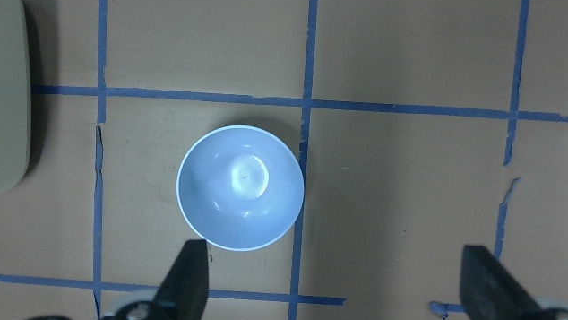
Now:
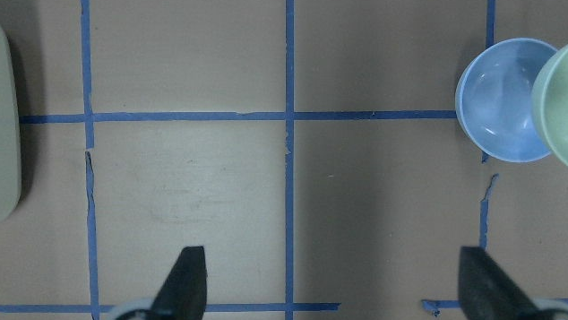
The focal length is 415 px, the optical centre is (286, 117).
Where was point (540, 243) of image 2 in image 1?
[557, 252]
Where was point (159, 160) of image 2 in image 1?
[170, 140]
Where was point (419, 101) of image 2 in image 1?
[442, 97]
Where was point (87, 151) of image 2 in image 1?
[98, 125]
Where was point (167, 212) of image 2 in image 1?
[175, 194]
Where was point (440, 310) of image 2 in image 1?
[448, 313]
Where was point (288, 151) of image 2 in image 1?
[302, 140]
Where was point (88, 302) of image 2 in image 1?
[90, 278]
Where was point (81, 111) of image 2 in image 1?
[95, 84]
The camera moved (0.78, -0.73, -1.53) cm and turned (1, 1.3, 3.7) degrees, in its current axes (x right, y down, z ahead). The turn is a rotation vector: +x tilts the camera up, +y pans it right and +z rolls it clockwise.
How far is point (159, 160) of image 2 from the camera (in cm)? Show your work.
Match in image 1: (170, 140)
Lens distortion: small
With the camera's turn undone = (170, 140) rotated by (-1, -1.3, -3.7) degrees = (162, 155)
Disparity in y = 155 - 160 = -5 px, too small to triangulate
Depth by eye: about 51.0 cm
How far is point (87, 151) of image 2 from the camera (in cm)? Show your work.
Match in image 1: (98, 125)
Lens distortion: small
With the camera's turn undone = (98, 125) rotated by (-1, -1.3, -3.7) degrees = (88, 145)
Disparity in y = 145 - 151 = -6 px, too small to triangulate
Depth by eye: about 50.9 cm
